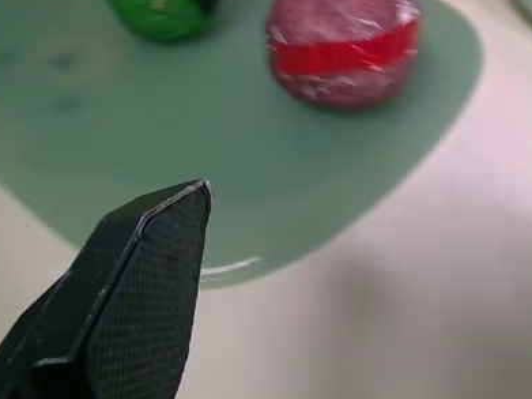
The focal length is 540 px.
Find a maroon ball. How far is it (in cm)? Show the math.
Position in the image: (342, 33)
Opposite edges: (265, 27), (417, 41)
Apparent span = √((417 - 265)² + (41 - 27)²) = 153 px
Physical span ≈ 5.7 cm
Distance = focal length × physical span / apparent span = 540 × 5.7 / 153 = 20.1 cm
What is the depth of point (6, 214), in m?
0.196
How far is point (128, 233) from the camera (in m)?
0.071
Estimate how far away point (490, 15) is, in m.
0.276
